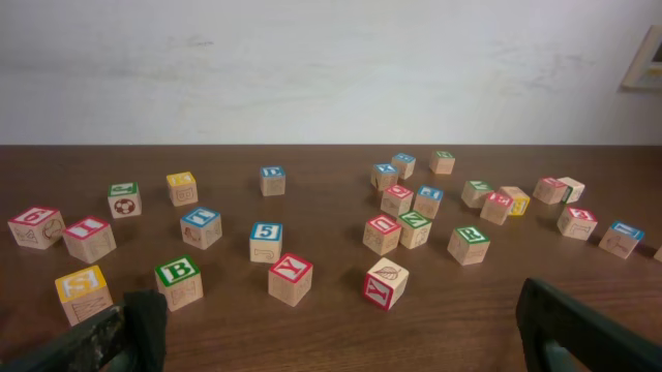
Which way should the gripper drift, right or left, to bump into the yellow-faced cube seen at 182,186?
left
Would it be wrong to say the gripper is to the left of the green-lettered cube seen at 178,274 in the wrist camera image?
yes
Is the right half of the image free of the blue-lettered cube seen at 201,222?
yes
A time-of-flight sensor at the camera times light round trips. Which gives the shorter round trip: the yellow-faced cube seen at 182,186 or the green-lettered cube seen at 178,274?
the green-lettered cube
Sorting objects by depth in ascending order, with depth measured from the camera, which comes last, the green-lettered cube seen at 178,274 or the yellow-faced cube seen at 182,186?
the yellow-faced cube
